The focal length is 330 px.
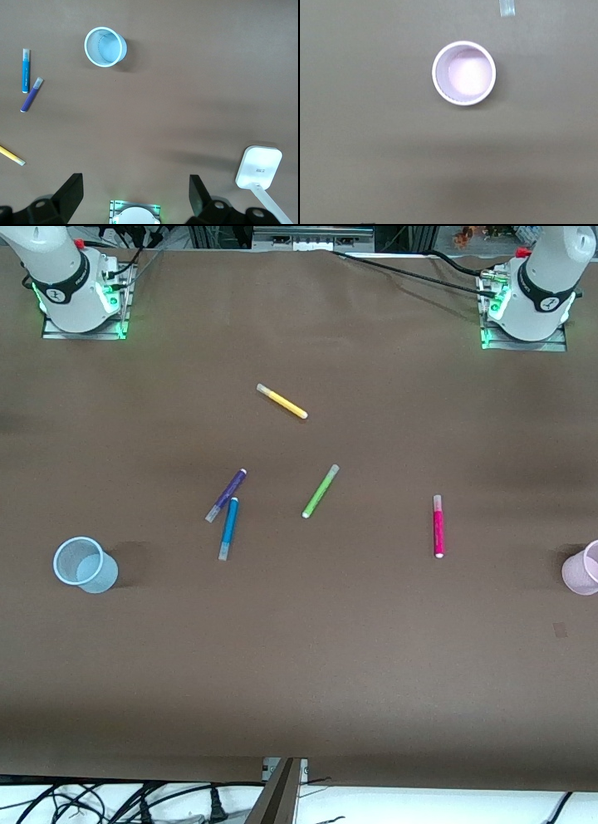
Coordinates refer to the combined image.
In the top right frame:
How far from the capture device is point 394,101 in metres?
0.575

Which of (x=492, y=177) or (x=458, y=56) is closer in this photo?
(x=458, y=56)

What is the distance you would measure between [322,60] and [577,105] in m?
0.436

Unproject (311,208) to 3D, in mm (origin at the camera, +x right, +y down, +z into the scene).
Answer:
(-245, 174, 632)

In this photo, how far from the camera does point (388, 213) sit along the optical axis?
609mm

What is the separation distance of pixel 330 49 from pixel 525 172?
389 millimetres

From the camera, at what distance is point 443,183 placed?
58.3 cm

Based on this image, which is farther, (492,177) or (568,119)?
(492,177)

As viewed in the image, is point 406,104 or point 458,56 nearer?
point 458,56

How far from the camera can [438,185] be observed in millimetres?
585

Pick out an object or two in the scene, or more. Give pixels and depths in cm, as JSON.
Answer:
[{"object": "pink cup", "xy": [464, 73], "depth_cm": 53.7}]

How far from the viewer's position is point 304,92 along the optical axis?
599mm

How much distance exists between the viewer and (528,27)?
517 mm

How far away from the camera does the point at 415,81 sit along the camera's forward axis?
563 mm

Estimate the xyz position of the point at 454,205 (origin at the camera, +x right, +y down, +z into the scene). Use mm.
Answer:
(10, 166, 586)

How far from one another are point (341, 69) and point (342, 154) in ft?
0.494

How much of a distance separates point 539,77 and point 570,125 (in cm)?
9.7

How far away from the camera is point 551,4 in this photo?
505 mm
